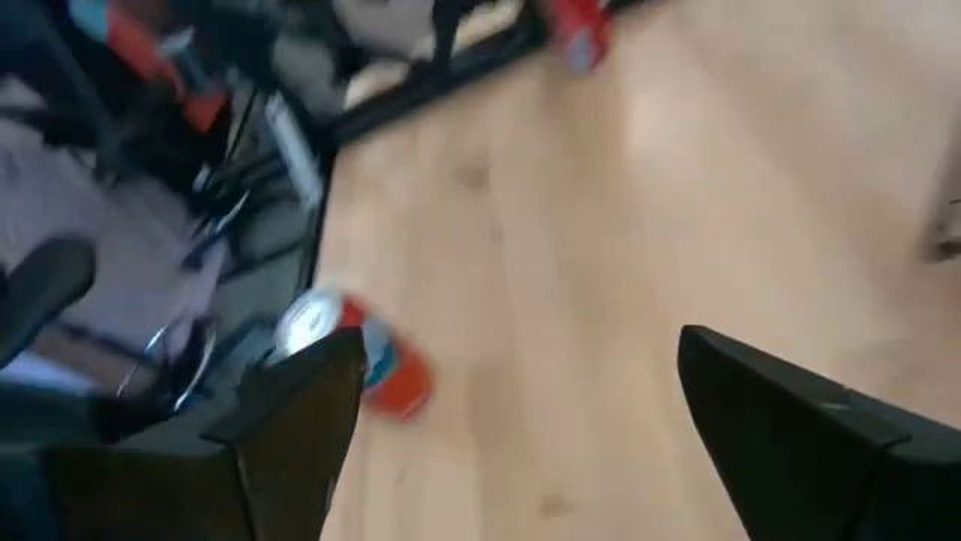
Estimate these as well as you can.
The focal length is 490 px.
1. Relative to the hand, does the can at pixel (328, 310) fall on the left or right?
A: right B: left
B: left
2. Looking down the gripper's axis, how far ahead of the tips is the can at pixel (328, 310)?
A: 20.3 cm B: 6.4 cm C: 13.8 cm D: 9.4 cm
A: 20.3 cm
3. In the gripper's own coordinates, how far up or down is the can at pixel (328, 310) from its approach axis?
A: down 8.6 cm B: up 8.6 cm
A: down 8.6 cm
